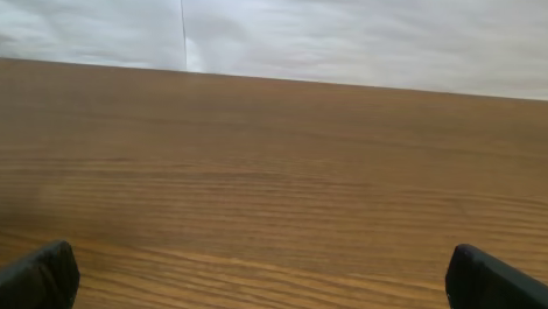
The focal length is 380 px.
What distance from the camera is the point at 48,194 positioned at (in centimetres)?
37.6

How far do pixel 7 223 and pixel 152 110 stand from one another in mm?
239

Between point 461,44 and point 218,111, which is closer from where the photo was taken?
point 218,111

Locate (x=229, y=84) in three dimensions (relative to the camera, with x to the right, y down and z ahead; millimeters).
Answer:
(-72, -112, 609)

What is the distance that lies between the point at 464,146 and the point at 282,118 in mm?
232

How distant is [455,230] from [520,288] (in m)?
0.308

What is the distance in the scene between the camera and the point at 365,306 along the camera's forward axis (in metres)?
0.285

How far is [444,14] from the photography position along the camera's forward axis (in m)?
0.552

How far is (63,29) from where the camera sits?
637mm

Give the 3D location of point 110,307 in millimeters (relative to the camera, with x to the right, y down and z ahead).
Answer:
(-119, 111, 273)

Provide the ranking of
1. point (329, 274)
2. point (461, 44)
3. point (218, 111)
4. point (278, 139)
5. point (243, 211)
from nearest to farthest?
point (329, 274), point (243, 211), point (278, 139), point (218, 111), point (461, 44)

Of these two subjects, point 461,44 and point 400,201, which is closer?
point 400,201

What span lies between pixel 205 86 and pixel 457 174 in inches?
14.83

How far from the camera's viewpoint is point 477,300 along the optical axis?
87 millimetres

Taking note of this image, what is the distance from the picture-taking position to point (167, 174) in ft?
1.344

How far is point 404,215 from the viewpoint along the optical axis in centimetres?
37.0

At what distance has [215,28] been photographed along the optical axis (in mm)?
603

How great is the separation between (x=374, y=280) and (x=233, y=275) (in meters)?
0.111

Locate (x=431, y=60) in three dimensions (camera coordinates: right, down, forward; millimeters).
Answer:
(242, -145, 591)

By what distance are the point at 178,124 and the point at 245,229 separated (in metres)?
0.213

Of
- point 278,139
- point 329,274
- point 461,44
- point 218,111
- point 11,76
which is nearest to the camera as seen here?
point 329,274

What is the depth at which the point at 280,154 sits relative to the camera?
17.70 inches

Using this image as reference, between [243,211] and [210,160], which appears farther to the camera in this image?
[210,160]
